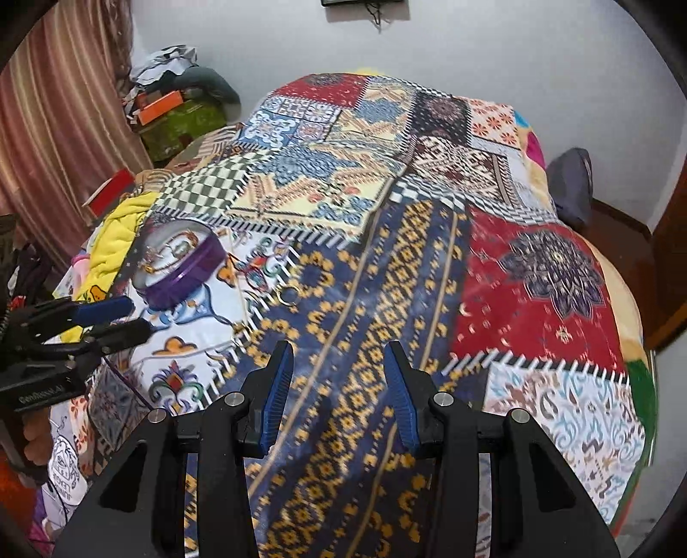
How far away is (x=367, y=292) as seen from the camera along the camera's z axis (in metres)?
0.216

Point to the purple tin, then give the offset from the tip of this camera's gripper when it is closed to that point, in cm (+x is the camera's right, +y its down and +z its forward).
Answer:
(183,268), offset (-13.9, -5.1, 8.3)

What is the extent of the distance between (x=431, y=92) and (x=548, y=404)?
0.781 meters

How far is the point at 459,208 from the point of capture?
0.802 feet

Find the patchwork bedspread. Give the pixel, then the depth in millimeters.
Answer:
[386, 257], 219 millimeters

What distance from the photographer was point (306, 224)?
242mm

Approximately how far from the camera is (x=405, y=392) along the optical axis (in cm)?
8.1

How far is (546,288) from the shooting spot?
0.496 feet

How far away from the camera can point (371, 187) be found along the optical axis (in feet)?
0.890

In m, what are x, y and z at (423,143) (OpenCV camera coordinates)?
(0.185, -0.295, 0.478)

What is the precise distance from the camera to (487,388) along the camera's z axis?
122 millimetres

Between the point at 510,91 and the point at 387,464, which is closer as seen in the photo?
the point at 387,464

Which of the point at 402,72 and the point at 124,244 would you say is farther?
the point at 402,72

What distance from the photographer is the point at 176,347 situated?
19.5cm

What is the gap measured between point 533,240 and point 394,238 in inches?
5.34

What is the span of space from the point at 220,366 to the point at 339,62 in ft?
4.928

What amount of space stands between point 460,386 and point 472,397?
1.3cm

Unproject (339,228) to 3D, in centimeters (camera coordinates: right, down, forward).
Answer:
(0.4, -4.9, 23.1)

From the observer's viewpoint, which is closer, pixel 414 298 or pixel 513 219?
pixel 414 298
